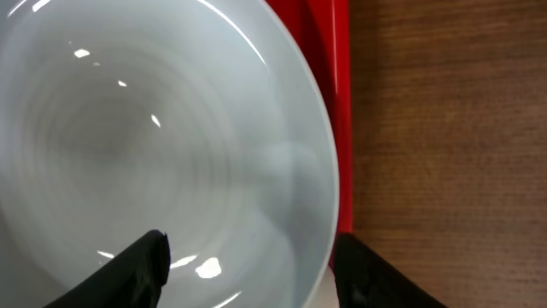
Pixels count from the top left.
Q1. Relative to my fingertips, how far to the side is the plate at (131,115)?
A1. Left 5.1 cm.

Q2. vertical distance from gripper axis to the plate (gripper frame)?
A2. Up 1.8 cm.

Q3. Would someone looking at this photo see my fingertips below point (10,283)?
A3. No.

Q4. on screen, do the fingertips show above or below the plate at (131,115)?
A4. Below.

